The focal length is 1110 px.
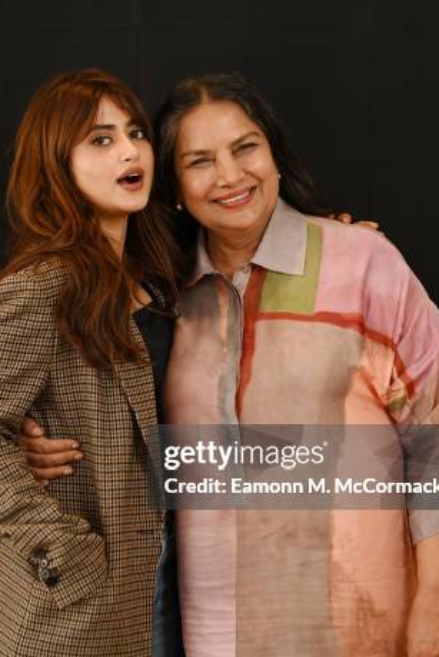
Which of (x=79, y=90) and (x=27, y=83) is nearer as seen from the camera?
(x=79, y=90)

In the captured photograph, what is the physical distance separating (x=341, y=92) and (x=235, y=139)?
0.39m

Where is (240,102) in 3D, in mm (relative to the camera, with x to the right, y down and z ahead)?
(35, -372, 1824)

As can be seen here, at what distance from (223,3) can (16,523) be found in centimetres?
105

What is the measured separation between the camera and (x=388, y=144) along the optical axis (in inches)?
83.1

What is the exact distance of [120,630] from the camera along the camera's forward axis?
1.76m

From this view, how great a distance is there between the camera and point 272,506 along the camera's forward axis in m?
1.90

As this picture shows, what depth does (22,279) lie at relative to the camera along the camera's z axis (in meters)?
1.69

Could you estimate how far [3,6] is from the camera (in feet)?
6.98

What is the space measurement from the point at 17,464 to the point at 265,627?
0.55 m

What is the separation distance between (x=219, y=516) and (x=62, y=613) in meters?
0.32

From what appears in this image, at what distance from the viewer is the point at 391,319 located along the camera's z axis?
183cm

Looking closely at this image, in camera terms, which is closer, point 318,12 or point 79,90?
point 79,90

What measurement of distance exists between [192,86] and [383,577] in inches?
34.8

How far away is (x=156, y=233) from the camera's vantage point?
1.93m

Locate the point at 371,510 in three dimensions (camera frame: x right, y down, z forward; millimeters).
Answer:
(256, 308, 1883)

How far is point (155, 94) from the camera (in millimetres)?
2129

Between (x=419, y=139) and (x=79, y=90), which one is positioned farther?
(x=419, y=139)

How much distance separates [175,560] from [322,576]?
258 millimetres

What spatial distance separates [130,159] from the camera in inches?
69.5

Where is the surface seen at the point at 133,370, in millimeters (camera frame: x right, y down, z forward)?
(-137, 67, 1777)
